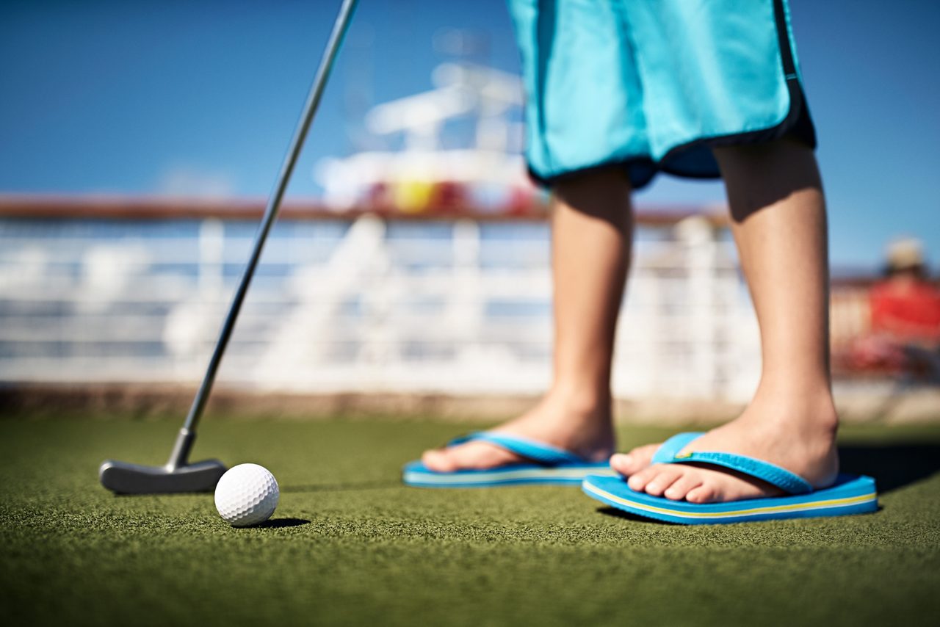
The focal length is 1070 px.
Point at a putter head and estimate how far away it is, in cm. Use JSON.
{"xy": [160, 478], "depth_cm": 80.5}
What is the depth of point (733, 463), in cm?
73.2
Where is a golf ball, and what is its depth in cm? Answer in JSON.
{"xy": [247, 495], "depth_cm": 68.0}
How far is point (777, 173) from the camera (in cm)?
77.0
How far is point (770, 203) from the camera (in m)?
0.77
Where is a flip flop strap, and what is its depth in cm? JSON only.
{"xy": [731, 462], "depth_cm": 73.2}
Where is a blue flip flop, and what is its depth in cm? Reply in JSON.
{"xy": [739, 509], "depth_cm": 72.0}
